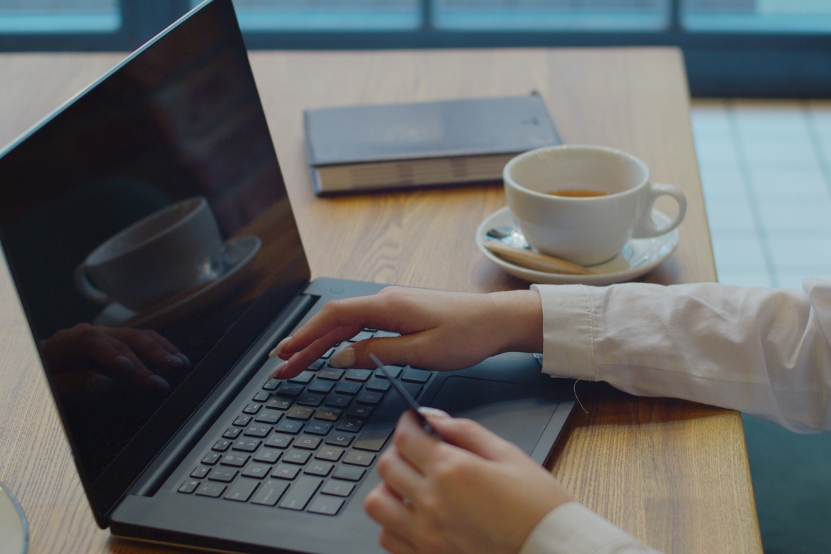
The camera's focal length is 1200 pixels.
> Width of the white ceramic cup at x=584, y=213 greater than 190mm?
No.
> Work out how long the notebook cover is. Reply in plain English.
I'd guess 227mm.
> How far off is the laptop keyboard at x=307, y=438 from the notebook cover at x=428, y=129? Reply in plain English.
It comes to 451mm.
